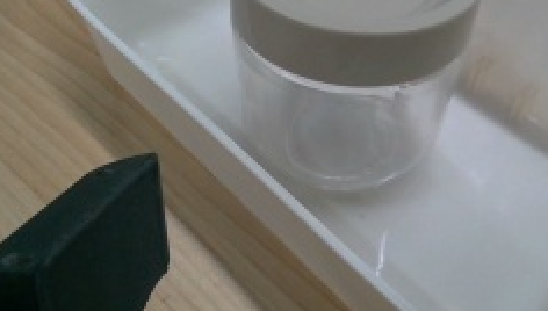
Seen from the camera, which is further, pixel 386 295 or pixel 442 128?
pixel 442 128

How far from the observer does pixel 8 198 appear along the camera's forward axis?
0.212 meters

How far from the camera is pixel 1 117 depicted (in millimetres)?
239

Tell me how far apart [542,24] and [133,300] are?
0.624 ft

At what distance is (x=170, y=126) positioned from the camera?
8.12 inches

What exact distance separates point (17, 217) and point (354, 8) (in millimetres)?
150

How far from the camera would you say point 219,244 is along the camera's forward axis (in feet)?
0.637

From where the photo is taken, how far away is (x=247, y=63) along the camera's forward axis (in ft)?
0.537

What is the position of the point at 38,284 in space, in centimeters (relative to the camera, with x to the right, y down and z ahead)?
(-2.7, 1.5, 6.3)

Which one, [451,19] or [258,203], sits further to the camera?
[258,203]

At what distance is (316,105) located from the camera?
0.156 metres

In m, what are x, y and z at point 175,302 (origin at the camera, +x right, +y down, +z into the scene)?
(-0.033, 0.051, 0.181)

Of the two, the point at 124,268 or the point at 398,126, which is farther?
the point at 398,126

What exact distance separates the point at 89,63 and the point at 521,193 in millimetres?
211

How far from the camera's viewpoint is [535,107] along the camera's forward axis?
0.214 metres

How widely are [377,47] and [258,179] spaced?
5.1 centimetres

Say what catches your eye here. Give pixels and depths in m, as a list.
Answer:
- jar (347,45): 0.131 m
- tray (544,19): 0.194 m

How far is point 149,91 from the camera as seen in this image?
194 mm
